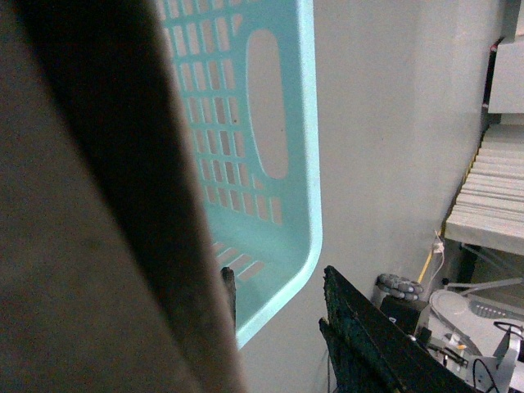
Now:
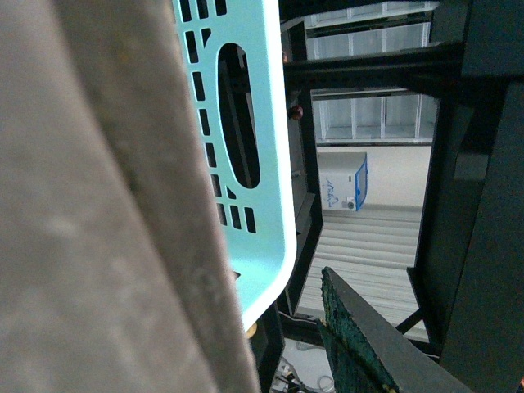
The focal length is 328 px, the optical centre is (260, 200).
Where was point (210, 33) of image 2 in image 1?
moved
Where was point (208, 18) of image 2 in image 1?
moved
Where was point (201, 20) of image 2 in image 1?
moved
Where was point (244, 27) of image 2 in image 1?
moved
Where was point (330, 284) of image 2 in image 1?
on the gripper
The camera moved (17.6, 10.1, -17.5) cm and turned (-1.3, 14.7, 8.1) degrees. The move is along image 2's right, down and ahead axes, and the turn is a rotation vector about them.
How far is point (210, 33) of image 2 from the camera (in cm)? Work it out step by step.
In image 1: it moved, so can't triangulate
Estimated depth ~ 23.1 cm
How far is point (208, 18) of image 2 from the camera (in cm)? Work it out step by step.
In image 1: it moved, so can't triangulate
Estimated depth ~ 22.6 cm
